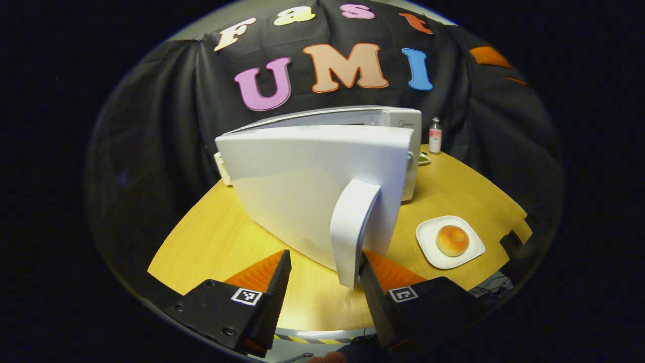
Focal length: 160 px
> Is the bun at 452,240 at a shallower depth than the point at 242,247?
Yes.
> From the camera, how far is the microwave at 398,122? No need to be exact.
24 cm.
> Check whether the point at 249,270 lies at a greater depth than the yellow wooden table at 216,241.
No.
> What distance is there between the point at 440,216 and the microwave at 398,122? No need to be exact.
24 cm.
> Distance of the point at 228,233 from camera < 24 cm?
No.
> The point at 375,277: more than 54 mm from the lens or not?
Yes.
